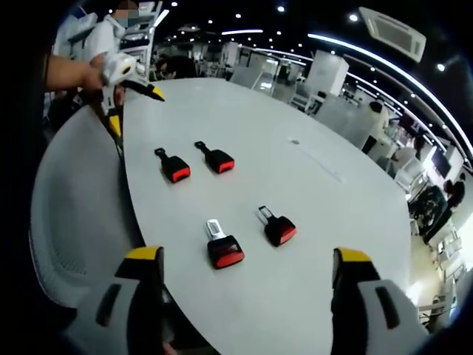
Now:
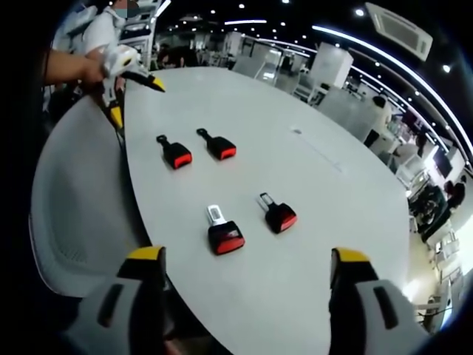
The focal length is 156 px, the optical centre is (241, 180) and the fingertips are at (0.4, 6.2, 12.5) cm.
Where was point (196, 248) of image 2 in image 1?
[195, 262]
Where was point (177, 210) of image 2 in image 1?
[175, 224]
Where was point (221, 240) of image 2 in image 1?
[220, 254]
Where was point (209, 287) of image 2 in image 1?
[209, 300]
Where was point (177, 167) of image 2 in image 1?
[175, 181]
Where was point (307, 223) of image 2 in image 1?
[307, 234]
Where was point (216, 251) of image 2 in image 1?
[215, 265]
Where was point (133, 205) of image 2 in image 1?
[132, 218]
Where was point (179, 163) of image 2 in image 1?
[177, 177]
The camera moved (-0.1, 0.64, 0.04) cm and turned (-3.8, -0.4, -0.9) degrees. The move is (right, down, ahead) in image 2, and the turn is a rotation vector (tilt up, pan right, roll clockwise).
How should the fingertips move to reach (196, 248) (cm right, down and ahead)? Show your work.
In image 1: (195, 262)
Lens distortion: too large to triangulate
Depth by eye: about 22.8 cm
Right of the camera: about -7.3 cm
Down from the camera: about 10.9 cm
From the fingertips = (right, down, depth) - fingertips = (-7.3, 10.9, 22.8) - (0.4, 6.2, 12.5) = (-7.7, 4.7, 10.3) cm
If I closed now, would that point be between the fingertips? no
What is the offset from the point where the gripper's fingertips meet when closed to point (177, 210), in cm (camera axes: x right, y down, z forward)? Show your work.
In image 1: (175, 224)
Lens distortion: small
Without the rotation = (175, 224) rotated by (3.8, 0.4, 0.9) degrees = (177, 212)
Disparity in y = 212 - 210 = 2 px, too small to triangulate
Depth by eye: about 26.4 cm
Right of the camera: about -11.7 cm
Down from the camera: about 5.4 cm
From the fingertips = (right, down, depth) - fingertips = (-11.7, 5.4, 26.4) - (0.4, 6.2, 12.5) = (-12.1, -0.8, 13.9) cm
If I closed now, would that point be between the fingertips? no
